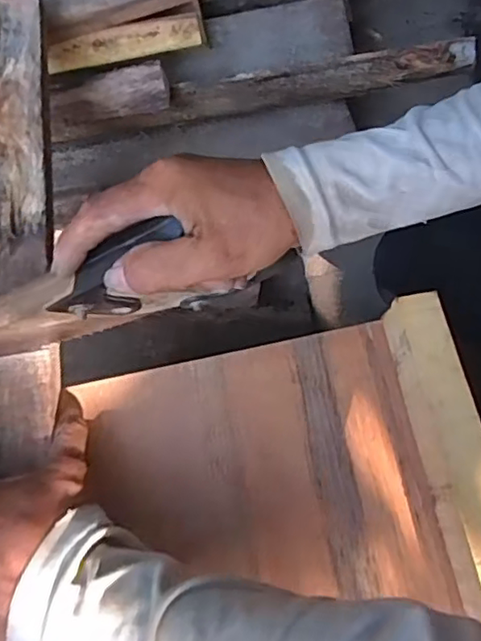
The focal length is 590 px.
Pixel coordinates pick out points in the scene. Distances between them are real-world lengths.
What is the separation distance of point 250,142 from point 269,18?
0.165 meters

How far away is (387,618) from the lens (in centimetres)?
32.5

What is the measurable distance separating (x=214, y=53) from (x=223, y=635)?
61.0cm

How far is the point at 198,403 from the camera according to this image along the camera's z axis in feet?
1.702

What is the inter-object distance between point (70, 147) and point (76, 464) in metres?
0.484

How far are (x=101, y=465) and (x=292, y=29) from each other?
0.550 m

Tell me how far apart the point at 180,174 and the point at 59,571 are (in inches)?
9.39

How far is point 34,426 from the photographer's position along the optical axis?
48.3 centimetres

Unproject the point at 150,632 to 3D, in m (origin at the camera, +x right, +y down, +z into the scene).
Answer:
(-0.041, 0.154, 0.369)

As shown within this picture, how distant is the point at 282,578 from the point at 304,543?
0.026 meters

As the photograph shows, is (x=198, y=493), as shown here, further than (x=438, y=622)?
Yes

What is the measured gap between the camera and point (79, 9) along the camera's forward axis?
652 mm

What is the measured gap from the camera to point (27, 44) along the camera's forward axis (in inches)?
23.10

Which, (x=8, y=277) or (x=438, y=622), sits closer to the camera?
(x=438, y=622)

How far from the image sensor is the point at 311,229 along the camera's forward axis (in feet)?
1.072

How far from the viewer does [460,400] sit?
45.5cm

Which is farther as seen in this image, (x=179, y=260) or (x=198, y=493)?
(x=198, y=493)

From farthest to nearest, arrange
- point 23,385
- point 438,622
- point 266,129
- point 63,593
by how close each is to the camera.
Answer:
point 266,129 > point 23,385 > point 63,593 > point 438,622

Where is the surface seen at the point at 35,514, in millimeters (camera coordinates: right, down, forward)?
(-118, 108, 427)

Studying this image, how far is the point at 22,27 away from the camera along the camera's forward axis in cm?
59.7

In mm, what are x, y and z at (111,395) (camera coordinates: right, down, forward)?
(-95, 50, 517)

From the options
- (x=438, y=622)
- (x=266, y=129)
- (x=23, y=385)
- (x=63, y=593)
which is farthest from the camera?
(x=266, y=129)

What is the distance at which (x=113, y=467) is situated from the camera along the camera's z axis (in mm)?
502
